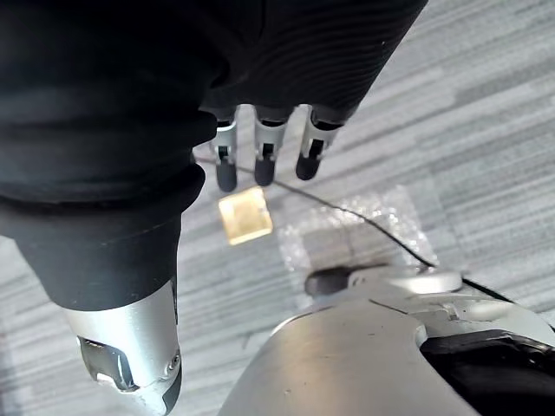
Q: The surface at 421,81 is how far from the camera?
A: The camera is 55.8cm from the surface at 421,81.
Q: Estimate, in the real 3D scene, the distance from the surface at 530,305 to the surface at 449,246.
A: About 18.4cm.
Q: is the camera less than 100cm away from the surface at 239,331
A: Yes
